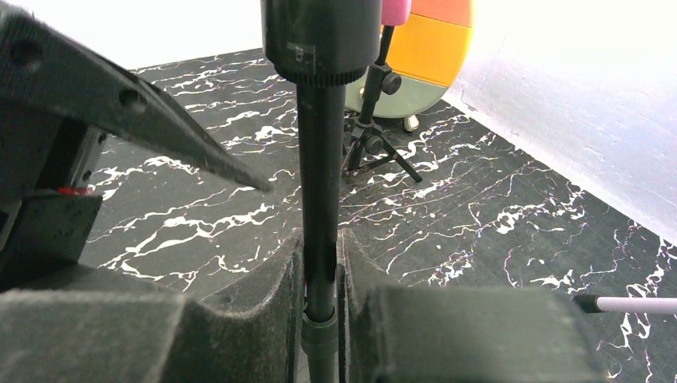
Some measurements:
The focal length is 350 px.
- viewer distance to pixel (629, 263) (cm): 42.3
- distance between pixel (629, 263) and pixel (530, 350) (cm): 52.6
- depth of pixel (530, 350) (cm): 3.0
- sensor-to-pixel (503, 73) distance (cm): 58.0
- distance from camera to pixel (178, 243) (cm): 34.9
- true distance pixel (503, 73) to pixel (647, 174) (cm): 25.5
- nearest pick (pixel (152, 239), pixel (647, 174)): pixel (152, 239)
